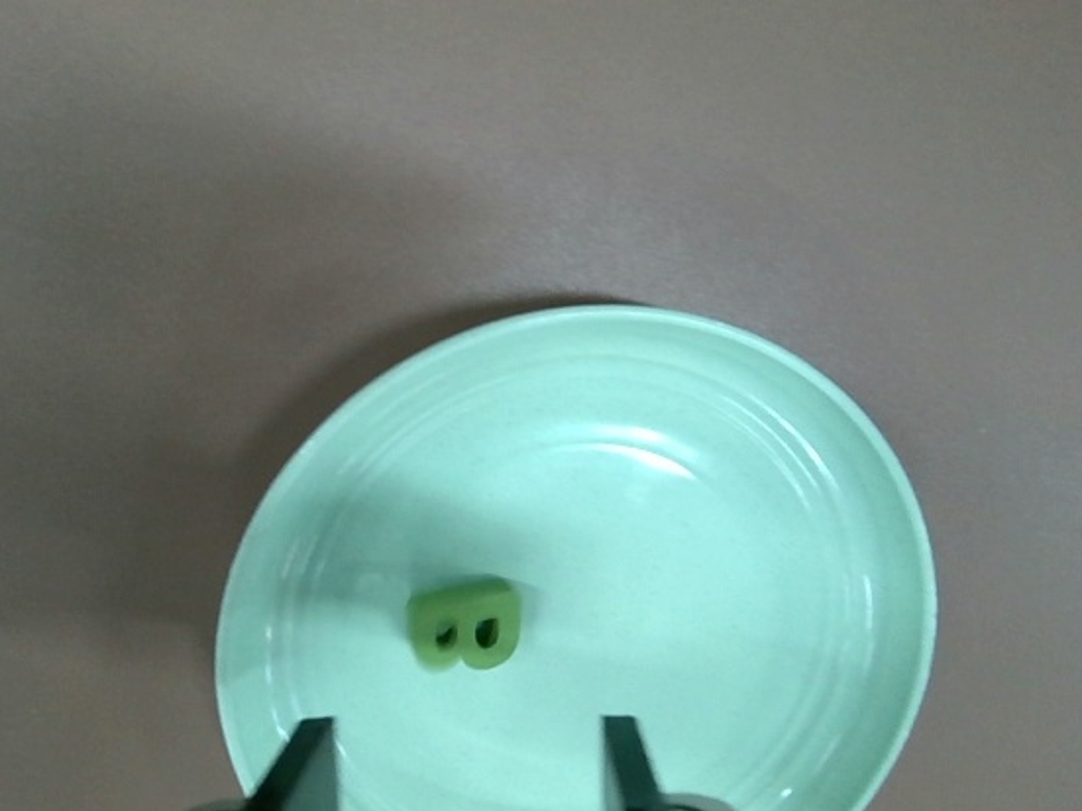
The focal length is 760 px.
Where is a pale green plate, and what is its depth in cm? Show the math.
Location: (702, 521)
Opposite edges: (232, 755), (902, 473)
Apparent span = √((902 - 232)² + (755 - 473)²) = 727 px
Actual span ≈ 19.3 cm
Distance from the camera = focal length × actual span / apparent span = 760 × 19.3 / 727 = 20.2 cm
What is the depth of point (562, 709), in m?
0.227
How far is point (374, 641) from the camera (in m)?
0.212
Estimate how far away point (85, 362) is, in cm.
18.9
